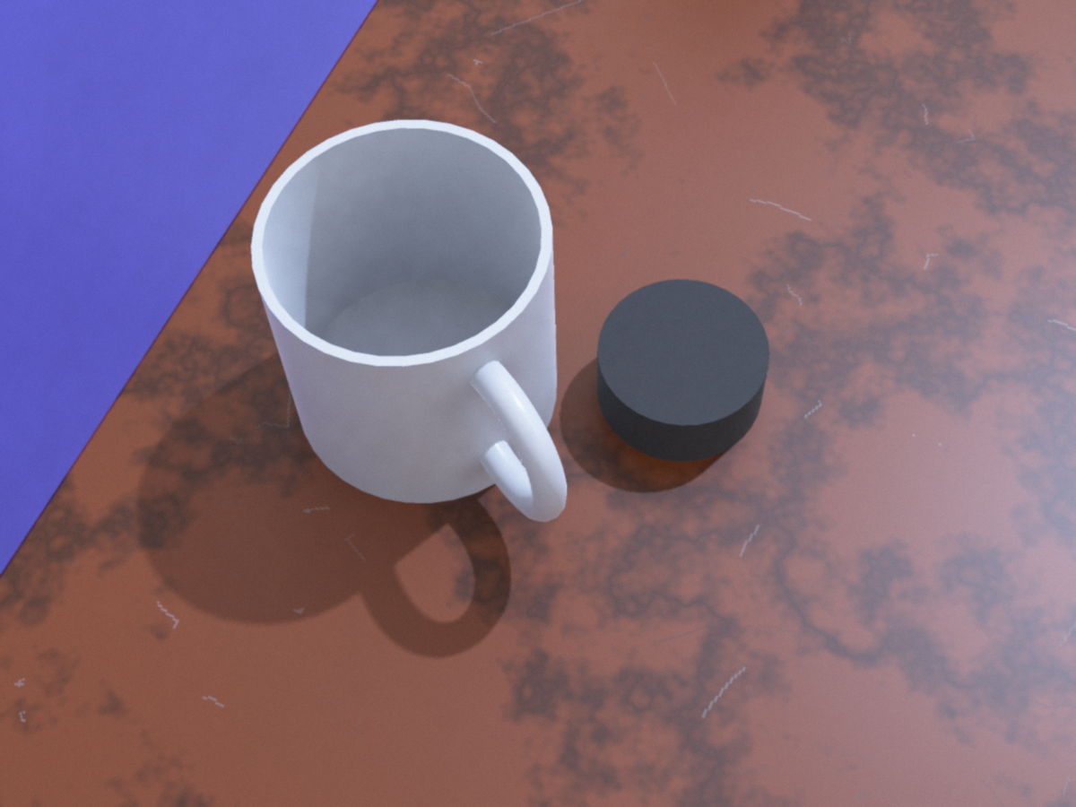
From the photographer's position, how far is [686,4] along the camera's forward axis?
0.604 meters

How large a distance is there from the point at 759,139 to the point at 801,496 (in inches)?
5.58

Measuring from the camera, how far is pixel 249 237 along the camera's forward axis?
555mm

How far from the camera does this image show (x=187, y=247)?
102.4cm

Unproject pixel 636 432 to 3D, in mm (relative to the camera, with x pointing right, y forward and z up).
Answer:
(31, 501, -9)

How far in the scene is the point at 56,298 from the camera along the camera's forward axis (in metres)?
0.898

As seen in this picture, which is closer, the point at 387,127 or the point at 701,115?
the point at 387,127

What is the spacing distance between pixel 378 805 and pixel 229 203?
0.670m

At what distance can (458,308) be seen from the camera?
1.751 ft

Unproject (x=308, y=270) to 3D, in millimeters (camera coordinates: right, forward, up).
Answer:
(-72, 499, 41)

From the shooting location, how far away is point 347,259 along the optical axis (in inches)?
20.27

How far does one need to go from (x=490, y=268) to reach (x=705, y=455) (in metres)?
0.092

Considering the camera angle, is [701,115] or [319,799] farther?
[701,115]

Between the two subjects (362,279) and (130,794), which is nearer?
(130,794)

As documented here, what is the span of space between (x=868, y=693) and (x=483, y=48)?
0.908 feet

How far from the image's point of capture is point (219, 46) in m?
0.971

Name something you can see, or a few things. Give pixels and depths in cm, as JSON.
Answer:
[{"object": "mug", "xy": [415, 283], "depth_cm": 53.9}]

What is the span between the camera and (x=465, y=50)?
0.595 meters
